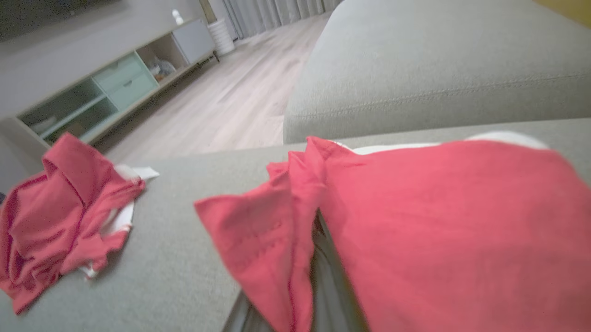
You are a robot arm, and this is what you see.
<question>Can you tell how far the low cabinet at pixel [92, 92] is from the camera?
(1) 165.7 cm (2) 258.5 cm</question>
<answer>1</answer>
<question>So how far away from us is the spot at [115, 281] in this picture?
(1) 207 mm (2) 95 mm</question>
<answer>1</answer>
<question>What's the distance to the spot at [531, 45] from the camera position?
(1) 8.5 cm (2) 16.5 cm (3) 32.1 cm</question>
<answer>3</answer>
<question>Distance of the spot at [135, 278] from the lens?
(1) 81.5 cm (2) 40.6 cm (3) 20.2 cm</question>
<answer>3</answer>
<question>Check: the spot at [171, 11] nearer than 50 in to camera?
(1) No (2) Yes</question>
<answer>1</answer>
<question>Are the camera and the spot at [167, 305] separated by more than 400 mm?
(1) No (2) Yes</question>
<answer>1</answer>
